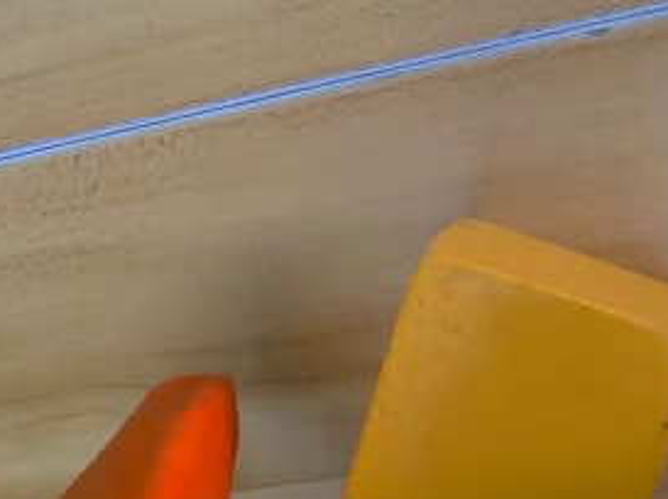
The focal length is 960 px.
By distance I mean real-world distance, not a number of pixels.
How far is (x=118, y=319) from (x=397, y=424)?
0.227 feet

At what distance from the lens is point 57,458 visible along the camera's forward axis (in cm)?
18.2

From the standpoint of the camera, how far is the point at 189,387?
0.457 feet

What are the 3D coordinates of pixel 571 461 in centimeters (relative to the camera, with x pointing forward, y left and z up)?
(11.8, -3.0, -2.7)

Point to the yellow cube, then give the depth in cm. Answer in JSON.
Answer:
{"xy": [522, 407], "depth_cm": 11.9}

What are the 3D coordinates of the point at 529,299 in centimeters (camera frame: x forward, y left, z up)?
(11.7, -2.4, -0.6)

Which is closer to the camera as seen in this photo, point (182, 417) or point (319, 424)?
point (182, 417)

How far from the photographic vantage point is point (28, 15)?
0.170 m

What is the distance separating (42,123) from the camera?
17.3 cm

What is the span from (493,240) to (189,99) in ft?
0.192

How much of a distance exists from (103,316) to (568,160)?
0.280ft

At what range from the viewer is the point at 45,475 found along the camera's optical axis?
18.4cm

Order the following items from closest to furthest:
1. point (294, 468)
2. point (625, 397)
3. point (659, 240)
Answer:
1. point (625, 397)
2. point (659, 240)
3. point (294, 468)

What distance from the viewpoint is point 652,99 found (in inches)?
5.71

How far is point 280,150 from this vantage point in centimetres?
16.2

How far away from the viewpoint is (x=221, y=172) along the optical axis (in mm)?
165

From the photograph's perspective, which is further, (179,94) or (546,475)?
(179,94)

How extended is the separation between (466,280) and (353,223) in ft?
0.146
